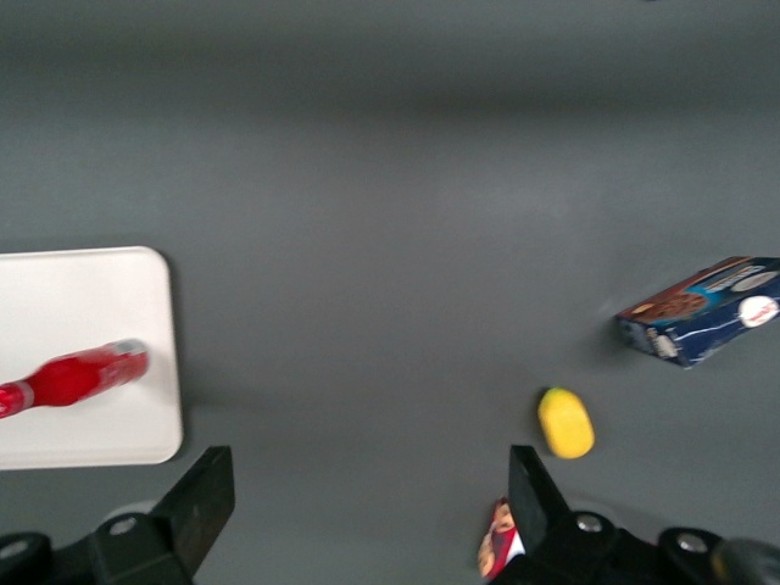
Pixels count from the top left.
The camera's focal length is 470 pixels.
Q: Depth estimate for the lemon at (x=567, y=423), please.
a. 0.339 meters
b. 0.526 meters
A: b.
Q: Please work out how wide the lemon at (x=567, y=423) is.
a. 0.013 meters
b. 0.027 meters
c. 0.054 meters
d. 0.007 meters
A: c.
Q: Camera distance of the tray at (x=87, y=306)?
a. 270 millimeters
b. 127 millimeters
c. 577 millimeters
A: c.
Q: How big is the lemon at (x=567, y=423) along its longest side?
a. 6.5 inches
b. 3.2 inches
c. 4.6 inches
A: b.
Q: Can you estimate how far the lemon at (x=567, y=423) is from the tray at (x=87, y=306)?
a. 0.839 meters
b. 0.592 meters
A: b.
